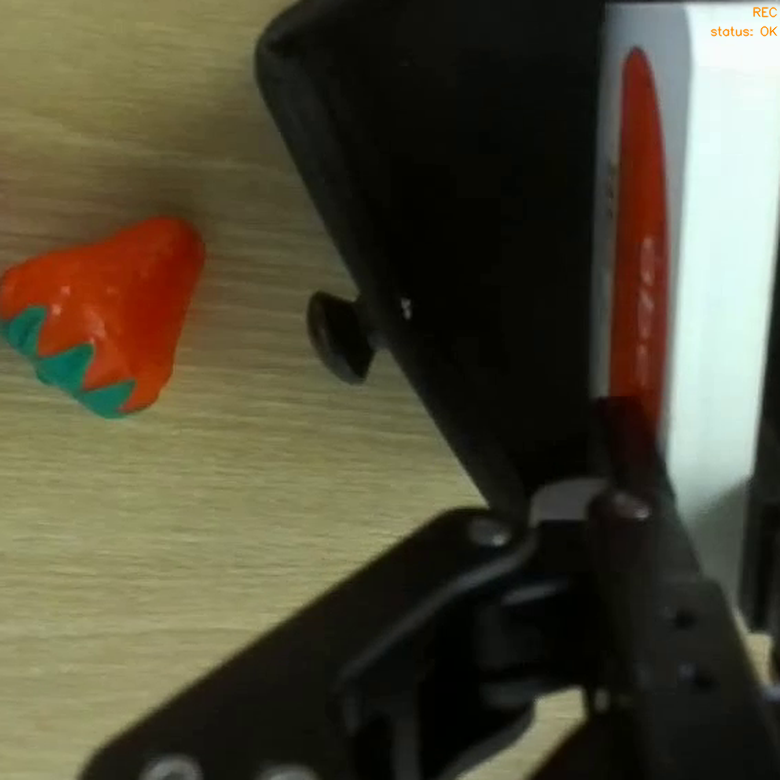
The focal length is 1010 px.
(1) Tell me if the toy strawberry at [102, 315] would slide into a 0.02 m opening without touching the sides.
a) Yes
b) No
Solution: b
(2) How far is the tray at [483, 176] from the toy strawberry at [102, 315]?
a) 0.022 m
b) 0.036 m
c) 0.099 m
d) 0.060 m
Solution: c
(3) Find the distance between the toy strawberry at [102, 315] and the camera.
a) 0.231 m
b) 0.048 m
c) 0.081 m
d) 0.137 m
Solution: a
